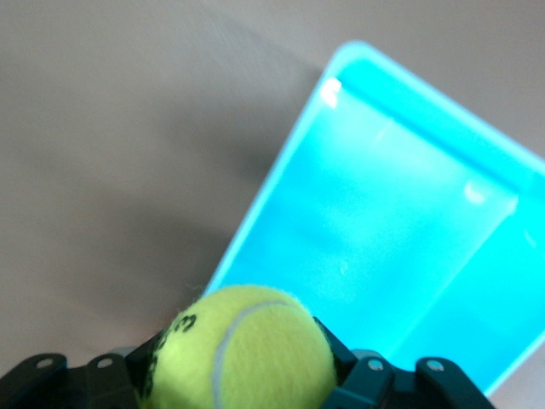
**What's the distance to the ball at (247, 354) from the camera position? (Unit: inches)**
Around 3.8 inches.

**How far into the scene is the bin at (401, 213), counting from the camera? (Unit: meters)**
Around 0.317 meters.

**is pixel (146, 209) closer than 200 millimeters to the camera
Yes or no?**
No.

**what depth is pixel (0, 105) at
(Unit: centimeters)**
Around 28.2 centimeters.

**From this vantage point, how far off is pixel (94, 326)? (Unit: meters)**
Around 0.357 meters.

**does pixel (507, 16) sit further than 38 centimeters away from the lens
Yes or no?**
No.

